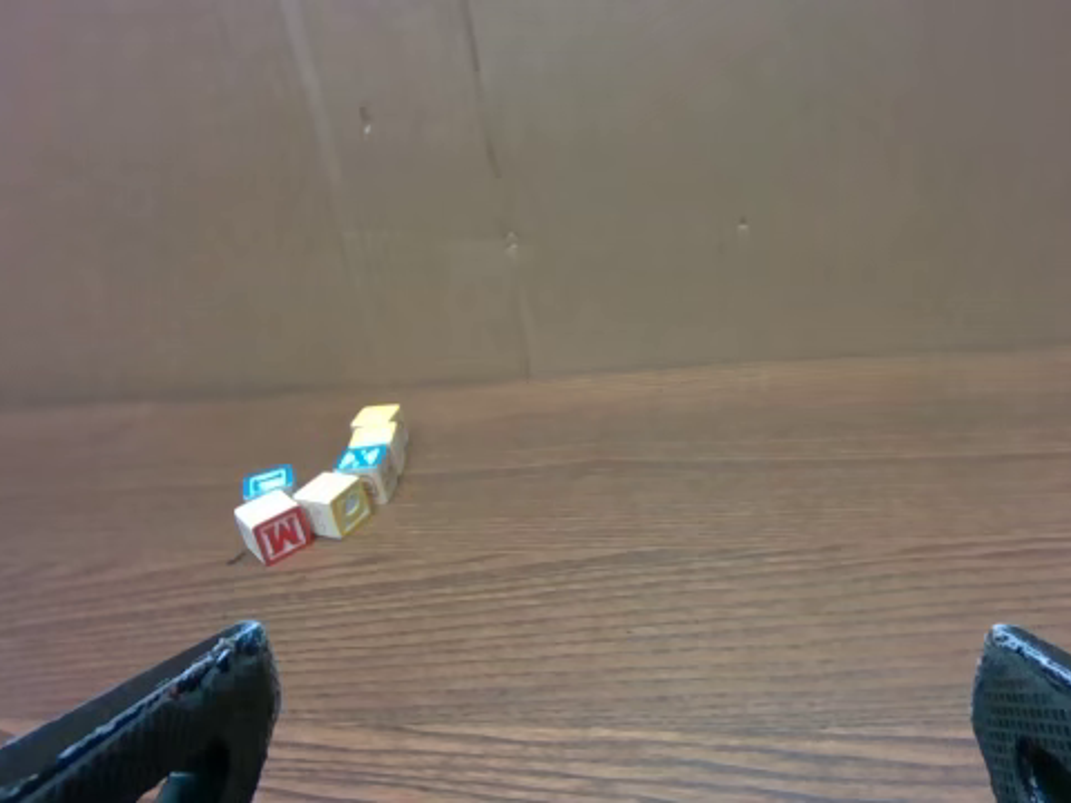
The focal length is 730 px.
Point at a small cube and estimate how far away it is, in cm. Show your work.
Pixel: (331, 498)
Endpoints: (322, 476), (353, 530)
Apparent span = √((353 − 322)² + (530 − 476)²) = 62 px
Real span ≈ 4.0 cm
Depth = focal length × real span / apparent span = 730 × 4.0 / 62 = 47.1 cm
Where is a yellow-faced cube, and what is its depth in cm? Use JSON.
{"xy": [382, 413], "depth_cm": 54.7}
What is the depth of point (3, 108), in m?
0.614
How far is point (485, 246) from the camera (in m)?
0.609
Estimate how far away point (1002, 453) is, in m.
0.453
